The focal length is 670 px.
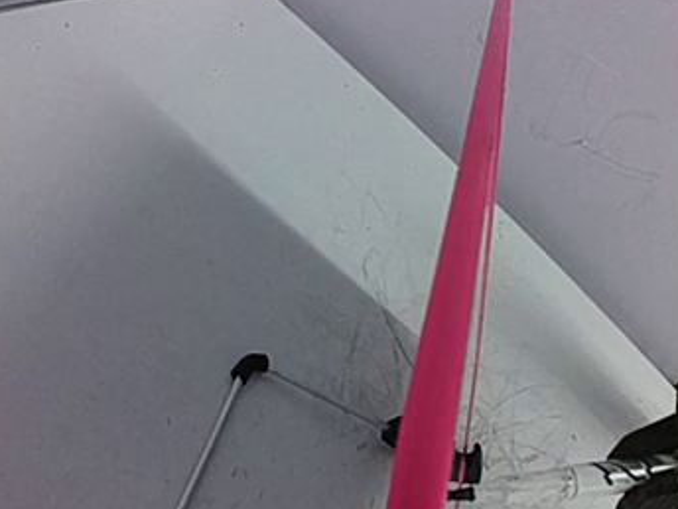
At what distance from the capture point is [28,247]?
357 millimetres

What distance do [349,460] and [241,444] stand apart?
0.234ft

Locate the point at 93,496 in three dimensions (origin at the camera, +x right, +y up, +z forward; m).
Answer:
(-0.118, -0.112, 0.290)

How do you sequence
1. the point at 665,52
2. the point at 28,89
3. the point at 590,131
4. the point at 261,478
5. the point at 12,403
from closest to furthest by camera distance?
the point at 12,403 < the point at 261,478 < the point at 28,89 < the point at 665,52 < the point at 590,131

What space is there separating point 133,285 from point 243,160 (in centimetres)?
17.0

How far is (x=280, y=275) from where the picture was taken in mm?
461

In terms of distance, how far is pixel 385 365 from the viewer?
461mm

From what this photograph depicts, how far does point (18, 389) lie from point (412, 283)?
0.329 meters

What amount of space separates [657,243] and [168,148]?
20.68 inches

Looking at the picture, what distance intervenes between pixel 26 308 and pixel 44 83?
195mm

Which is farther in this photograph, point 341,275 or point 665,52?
point 665,52

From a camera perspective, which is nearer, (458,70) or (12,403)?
(12,403)

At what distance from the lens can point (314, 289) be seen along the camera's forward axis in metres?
0.473

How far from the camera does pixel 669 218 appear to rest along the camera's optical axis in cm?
67.3

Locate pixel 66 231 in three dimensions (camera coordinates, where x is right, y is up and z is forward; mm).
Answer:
(-164, 14, 381)

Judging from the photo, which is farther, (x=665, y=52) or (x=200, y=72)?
(x=665, y=52)

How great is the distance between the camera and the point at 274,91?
61.5cm

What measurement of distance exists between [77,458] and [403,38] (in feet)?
1.938

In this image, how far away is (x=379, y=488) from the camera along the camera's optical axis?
0.388 metres

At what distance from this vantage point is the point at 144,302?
382 mm

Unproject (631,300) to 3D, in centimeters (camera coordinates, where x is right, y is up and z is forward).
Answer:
(33.7, -5.2, 72.3)

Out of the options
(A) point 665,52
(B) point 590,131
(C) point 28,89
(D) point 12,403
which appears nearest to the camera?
(D) point 12,403

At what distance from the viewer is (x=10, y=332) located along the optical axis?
319 millimetres
